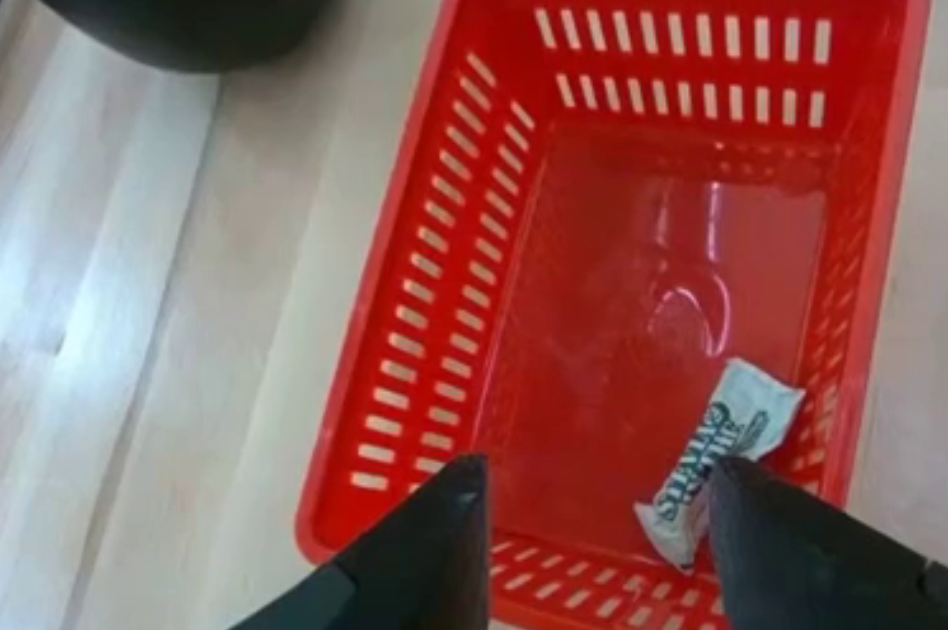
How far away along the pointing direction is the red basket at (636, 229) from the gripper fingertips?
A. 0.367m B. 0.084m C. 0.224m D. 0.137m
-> D
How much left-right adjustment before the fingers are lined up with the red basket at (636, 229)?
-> 0.020m to the right
